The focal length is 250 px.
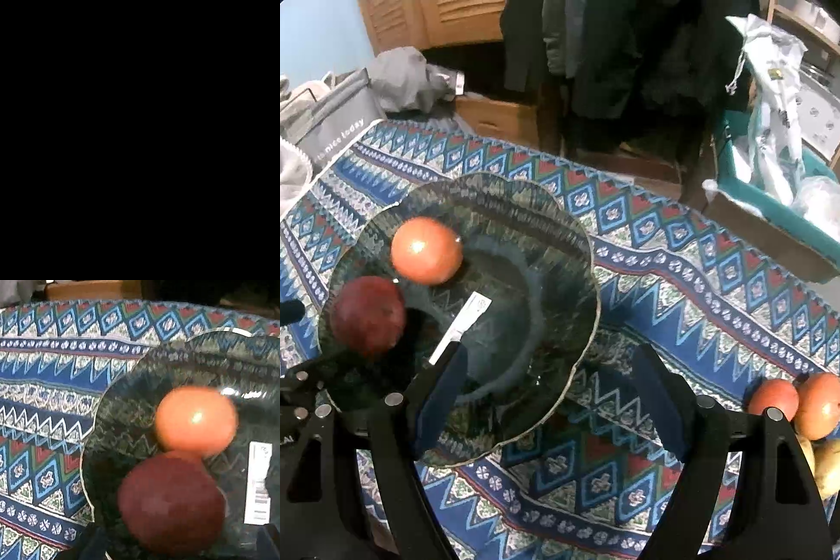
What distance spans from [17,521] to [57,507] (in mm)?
46

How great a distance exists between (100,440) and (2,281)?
58.8 centimetres

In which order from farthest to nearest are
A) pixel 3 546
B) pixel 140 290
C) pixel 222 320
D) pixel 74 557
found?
pixel 140 290, pixel 222 320, pixel 3 546, pixel 74 557

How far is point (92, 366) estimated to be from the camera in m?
0.29

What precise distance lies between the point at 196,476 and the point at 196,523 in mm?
28

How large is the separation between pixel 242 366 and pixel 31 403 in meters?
0.23

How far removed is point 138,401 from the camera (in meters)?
0.23

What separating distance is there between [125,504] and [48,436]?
0.14m

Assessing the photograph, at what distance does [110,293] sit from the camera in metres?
0.69

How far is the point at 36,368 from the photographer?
0.971 feet

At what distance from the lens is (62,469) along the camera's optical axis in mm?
230

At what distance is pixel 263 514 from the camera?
17.5cm

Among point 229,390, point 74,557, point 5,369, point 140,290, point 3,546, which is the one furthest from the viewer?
point 140,290

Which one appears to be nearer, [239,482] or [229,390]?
[239,482]

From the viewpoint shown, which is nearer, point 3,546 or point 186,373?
point 3,546

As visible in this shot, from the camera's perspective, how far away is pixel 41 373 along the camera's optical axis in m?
0.29

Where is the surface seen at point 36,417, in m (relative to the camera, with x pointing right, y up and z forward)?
(-0.115, 0.006, 0.265)

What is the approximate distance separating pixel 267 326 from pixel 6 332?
0.37m

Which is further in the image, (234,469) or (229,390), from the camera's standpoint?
(229,390)

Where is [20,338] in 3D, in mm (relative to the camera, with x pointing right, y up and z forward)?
(-178, 123, 329)

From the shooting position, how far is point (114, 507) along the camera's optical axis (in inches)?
7.08

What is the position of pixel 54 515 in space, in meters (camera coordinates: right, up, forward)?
(-0.079, -0.081, 0.204)

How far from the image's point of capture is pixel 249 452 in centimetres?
20.6
